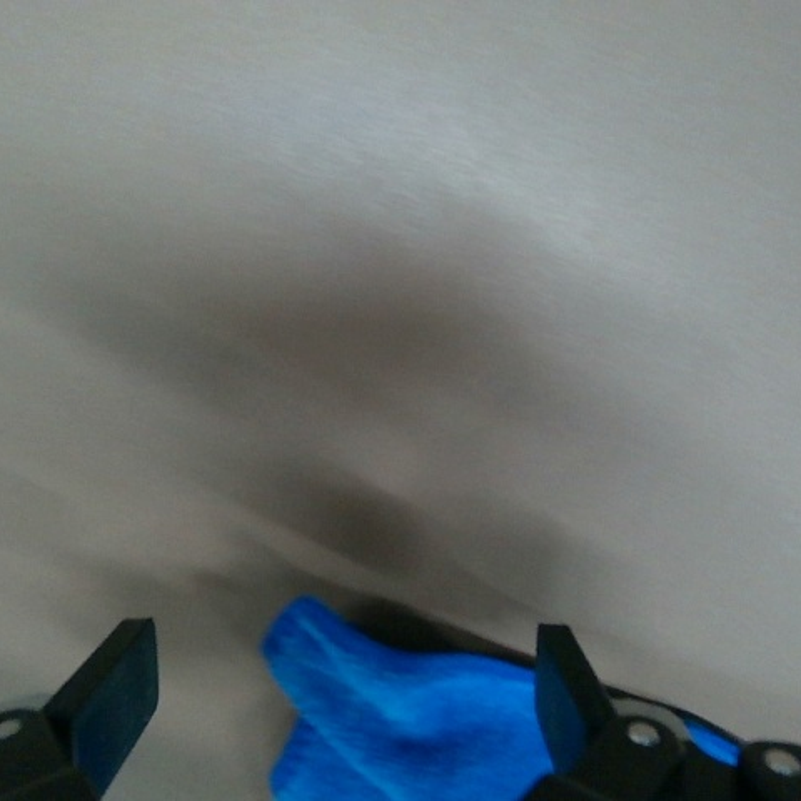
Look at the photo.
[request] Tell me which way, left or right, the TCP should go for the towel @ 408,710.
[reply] right
